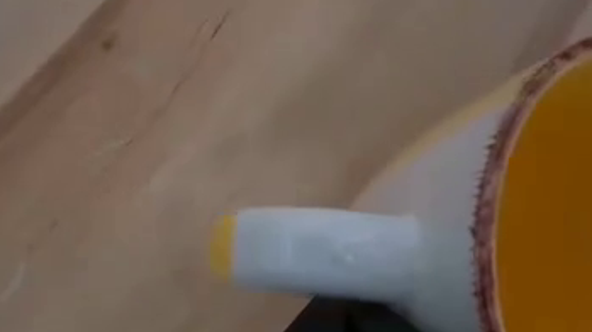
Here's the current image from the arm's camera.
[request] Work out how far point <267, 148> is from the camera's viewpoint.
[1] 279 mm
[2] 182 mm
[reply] 2
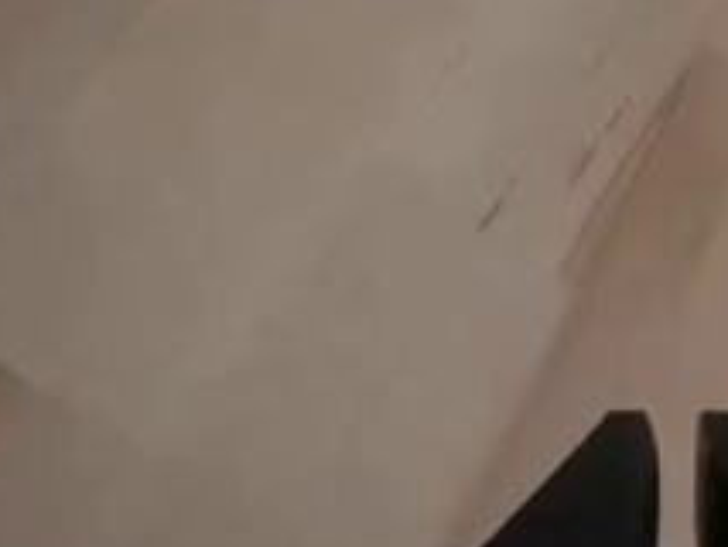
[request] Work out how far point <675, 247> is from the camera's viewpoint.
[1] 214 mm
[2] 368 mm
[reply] 1
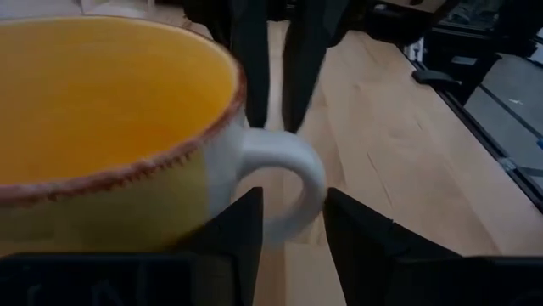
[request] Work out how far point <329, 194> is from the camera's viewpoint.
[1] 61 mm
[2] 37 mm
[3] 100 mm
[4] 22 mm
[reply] 3
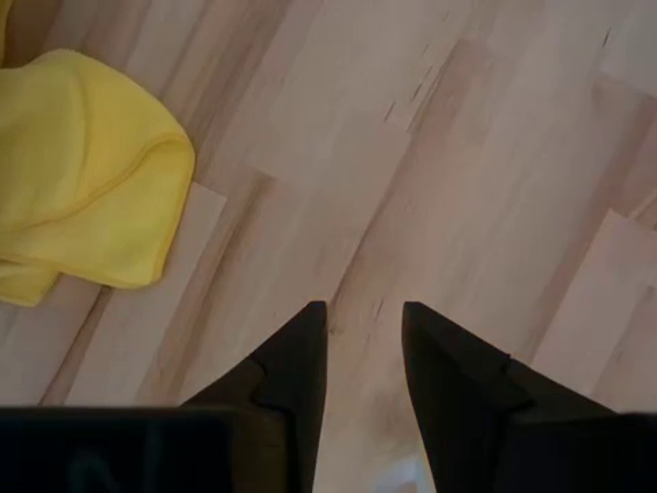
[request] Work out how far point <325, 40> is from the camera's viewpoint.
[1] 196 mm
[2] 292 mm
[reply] 2
